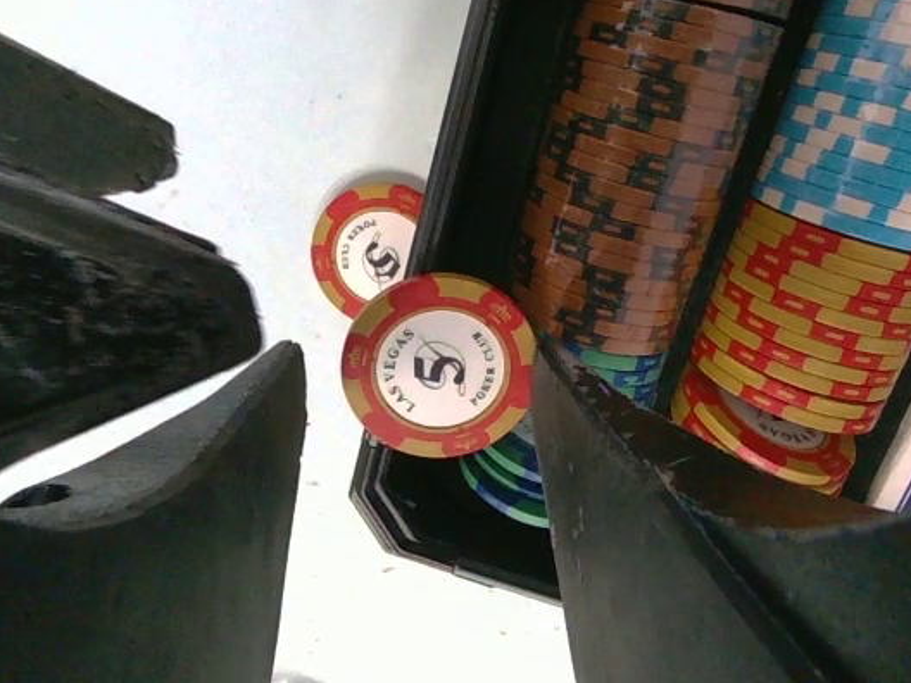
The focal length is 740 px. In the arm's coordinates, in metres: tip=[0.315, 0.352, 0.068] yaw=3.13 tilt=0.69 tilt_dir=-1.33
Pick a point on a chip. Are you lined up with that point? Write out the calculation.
Chip: pixel (442, 338)
Spot straight below the gripper: (417, 357)
Error right in the image ~ 0.005 m
Error up in the image ~ 0.005 m
Image right, in the arm's axes = (cos(yaw), sin(yaw)) = (cos(3.13), sin(3.13)) = (-1.000, 0.012)
Image up, in the arm's axes = (-sin(yaw), cos(yaw)) = (-0.012, -1.000)
Move = error right * image right + error up * image up = 0.005 * (-1.000, 0.012) + 0.005 * (-0.012, -1.000) = (-0.005, -0.005) m
Goal = tip + move = (0.315, 0.352) + (-0.005, -0.005) = (0.310, 0.347) m
Length of the move = sqrt((-0.005)**2 + (-0.005)**2) = 0.007 m
Lined up (within 0.02 m)? 0.007 < 0.02, so yes
